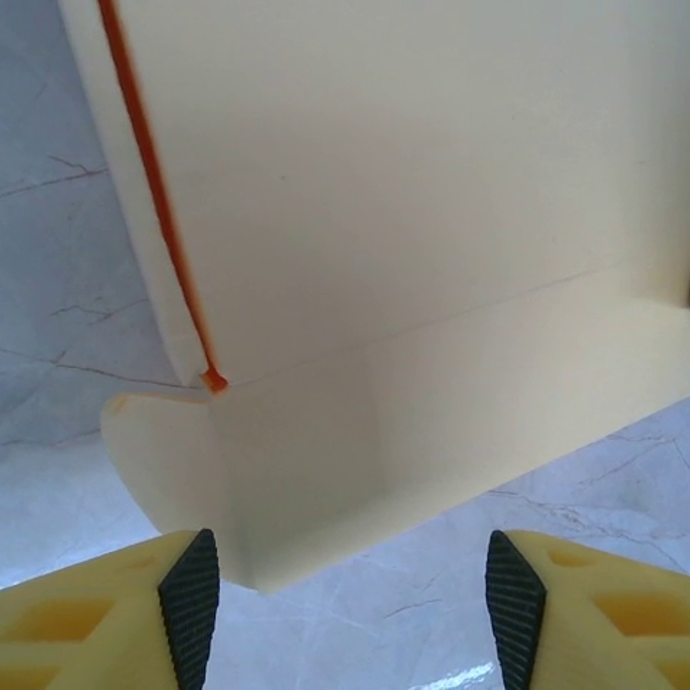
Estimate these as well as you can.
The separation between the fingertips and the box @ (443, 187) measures 6.6 cm.
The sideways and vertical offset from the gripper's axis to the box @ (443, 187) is 1.7 cm right and 5.4 cm up.
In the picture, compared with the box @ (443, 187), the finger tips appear lower.
